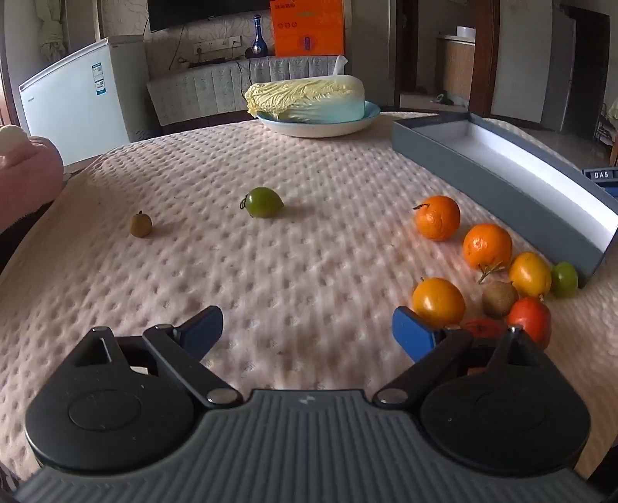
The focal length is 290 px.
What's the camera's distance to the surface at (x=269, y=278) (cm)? The depth is 20.1 centimeters.
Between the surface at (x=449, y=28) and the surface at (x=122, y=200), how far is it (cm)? 388.1 centimeters
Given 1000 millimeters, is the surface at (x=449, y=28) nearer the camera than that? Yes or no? No
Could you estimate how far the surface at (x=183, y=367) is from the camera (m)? Close to 0.069 meters.
